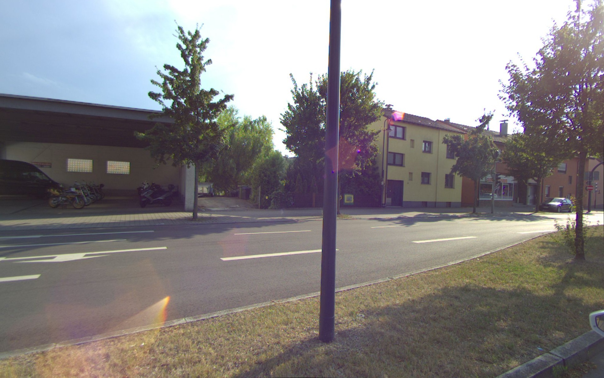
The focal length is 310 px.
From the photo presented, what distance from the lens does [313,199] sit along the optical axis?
22583 mm

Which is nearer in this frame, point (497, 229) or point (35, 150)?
point (497, 229)

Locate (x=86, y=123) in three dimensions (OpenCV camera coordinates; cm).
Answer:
(-1284, -383, 1822)

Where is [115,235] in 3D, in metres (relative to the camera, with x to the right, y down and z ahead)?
(-5.51, 1.24, 9.04)

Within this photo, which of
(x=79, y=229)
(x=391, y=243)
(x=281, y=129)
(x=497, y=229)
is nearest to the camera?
(x=391, y=243)

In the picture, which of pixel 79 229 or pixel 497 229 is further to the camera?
pixel 497 229

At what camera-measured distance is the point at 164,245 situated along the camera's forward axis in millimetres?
7780

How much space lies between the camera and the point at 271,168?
24.2 metres

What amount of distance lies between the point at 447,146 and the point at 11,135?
35.2m

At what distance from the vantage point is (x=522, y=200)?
3756 cm

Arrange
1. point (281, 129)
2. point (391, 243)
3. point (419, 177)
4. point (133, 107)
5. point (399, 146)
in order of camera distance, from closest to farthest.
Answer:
point (391, 243) → point (133, 107) → point (281, 129) → point (399, 146) → point (419, 177)

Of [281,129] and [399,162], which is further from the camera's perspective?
[399,162]

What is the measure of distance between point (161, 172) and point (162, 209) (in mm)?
19544

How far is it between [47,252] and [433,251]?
8695 millimetres

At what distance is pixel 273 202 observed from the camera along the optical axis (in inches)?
805

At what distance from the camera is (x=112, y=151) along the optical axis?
31.9m

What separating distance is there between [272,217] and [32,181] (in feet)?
65.4

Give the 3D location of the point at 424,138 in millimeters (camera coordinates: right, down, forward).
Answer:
(10941, -4602, 28112)

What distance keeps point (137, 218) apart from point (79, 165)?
23490 mm

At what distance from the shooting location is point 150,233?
9617mm

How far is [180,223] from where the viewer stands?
12.4m

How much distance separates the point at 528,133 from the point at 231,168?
22555mm

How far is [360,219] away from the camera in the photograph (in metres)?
16.0
